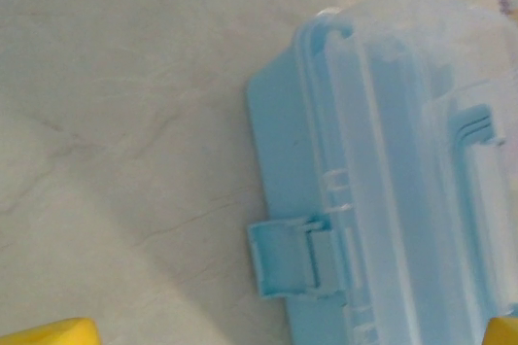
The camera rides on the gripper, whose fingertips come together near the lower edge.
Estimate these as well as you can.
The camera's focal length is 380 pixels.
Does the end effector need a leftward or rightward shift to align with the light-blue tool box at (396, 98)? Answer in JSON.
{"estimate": "right"}
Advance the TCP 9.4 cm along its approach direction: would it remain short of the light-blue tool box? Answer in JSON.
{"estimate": true}
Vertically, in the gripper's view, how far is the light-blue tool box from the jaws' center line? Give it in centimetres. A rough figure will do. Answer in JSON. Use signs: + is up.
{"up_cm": 3}
